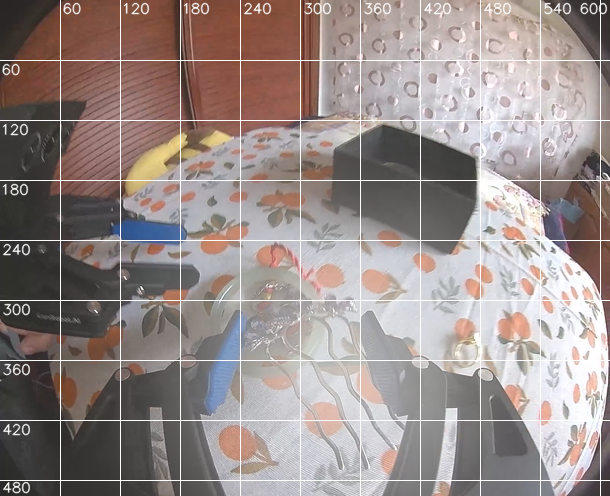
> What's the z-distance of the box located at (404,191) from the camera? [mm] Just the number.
168
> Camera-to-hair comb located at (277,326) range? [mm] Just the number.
125
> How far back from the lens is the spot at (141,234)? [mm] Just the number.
146
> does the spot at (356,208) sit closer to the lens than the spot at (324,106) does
yes
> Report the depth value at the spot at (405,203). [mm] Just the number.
174
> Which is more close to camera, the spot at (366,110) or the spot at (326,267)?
spot at (326,267)
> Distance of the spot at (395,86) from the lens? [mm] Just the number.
1470
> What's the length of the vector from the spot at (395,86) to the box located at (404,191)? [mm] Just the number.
2018
